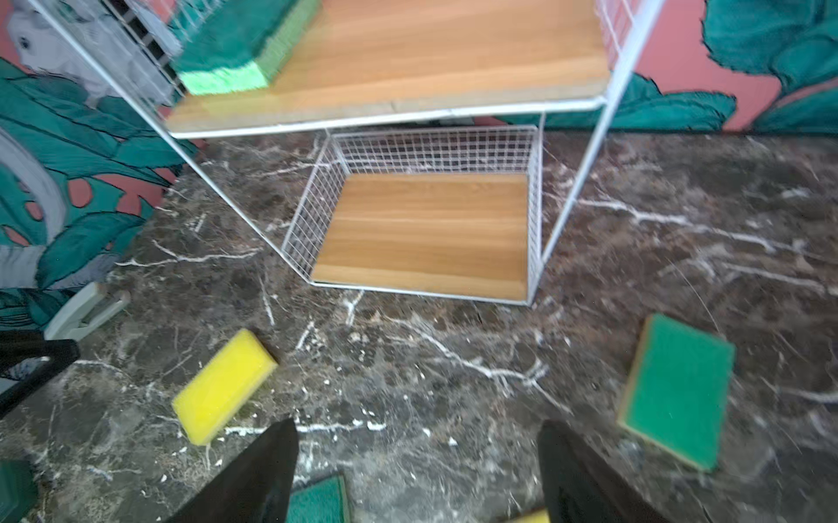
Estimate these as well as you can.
### If you had to point to where the shelved green sponge at (237, 51) is, would you point right or left of centre?
left

### If they were exactly equal in size, which would fill less of the frame: the shelved green sponge at (237, 51) or the soft yellow foam sponge at (216, 393)?
the soft yellow foam sponge

